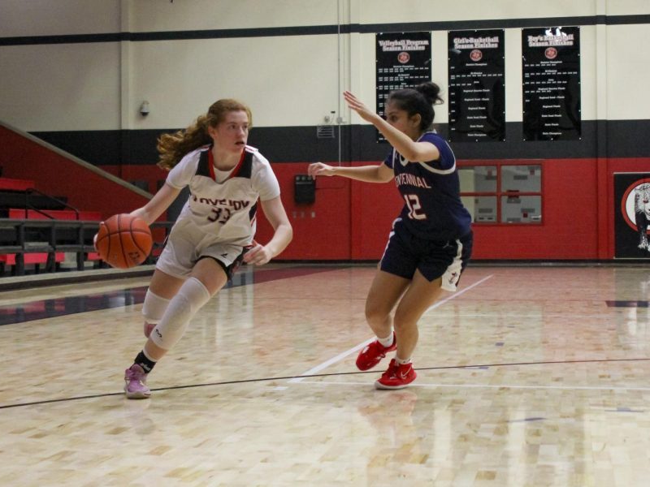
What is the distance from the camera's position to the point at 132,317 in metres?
7.16

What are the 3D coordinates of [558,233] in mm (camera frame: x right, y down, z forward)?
(4462, -194, 16591)

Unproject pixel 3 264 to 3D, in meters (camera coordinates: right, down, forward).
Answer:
(-4.55, 0.29, 12.18)

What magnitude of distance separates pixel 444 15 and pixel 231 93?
4.47 meters

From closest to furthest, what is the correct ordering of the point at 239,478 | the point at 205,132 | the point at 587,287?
the point at 239,478
the point at 205,132
the point at 587,287

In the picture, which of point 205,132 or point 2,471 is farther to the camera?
point 205,132

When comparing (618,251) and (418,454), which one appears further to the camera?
(618,251)

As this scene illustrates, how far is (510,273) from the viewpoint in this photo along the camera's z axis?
1414 centimetres

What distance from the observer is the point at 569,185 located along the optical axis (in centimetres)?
1655

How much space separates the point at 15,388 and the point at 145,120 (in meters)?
14.1

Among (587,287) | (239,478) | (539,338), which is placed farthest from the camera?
(587,287)

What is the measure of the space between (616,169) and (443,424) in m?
14.2

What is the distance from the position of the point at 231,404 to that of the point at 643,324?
411 centimetres

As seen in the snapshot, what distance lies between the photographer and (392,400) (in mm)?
3772

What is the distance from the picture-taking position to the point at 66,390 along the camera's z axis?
400 centimetres

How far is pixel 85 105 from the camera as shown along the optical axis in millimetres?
17780

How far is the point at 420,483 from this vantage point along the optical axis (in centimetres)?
248

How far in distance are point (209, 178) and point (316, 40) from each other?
13649 mm

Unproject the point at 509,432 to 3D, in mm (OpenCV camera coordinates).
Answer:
(667, 682, 3132)

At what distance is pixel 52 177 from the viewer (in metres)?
15.8

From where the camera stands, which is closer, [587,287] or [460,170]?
[587,287]

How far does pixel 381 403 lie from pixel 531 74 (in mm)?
13948

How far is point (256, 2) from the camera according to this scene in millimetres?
17249
